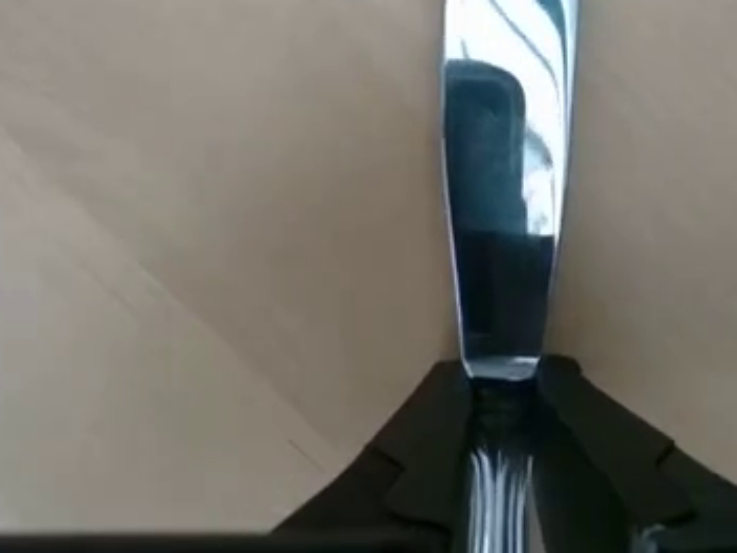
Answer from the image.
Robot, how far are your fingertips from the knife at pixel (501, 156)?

approximately 38 millimetres

